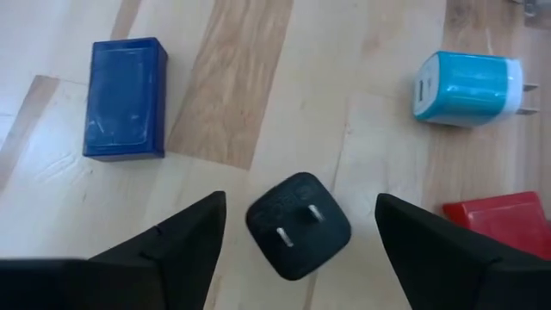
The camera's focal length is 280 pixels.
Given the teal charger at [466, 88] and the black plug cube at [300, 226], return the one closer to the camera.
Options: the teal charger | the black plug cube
the black plug cube
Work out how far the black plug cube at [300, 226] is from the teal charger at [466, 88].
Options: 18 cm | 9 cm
9 cm
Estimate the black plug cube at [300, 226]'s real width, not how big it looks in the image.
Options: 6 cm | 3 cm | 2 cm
3 cm
